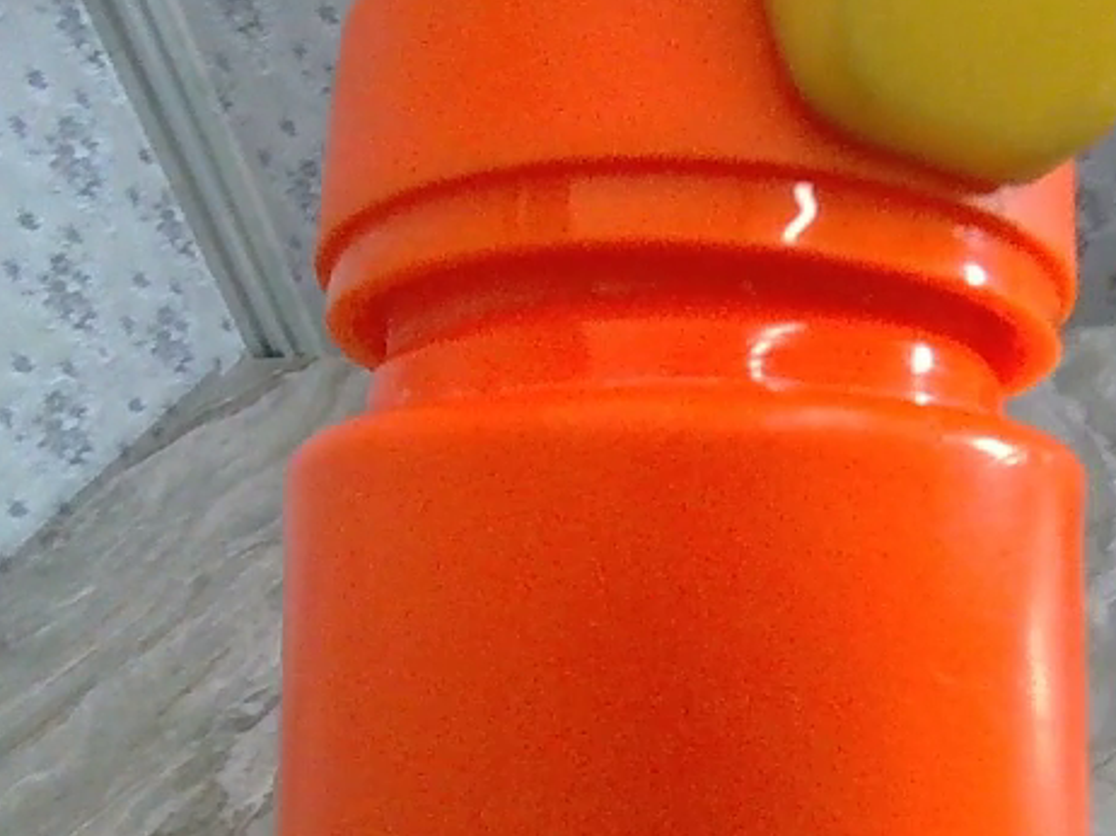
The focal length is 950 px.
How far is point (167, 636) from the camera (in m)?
0.467
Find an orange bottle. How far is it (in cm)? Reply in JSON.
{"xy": [684, 771], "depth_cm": 4.5}
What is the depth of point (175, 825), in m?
0.374
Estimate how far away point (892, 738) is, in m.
0.047
